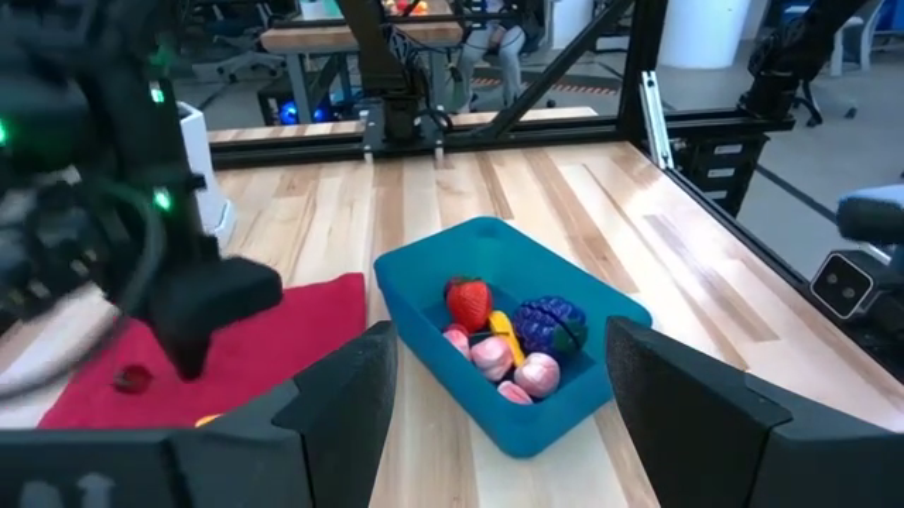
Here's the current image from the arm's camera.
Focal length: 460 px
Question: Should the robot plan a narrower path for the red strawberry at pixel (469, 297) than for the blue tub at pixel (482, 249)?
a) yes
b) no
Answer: a)

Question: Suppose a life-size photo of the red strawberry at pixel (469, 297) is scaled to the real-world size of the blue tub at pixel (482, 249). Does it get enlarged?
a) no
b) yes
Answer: b)

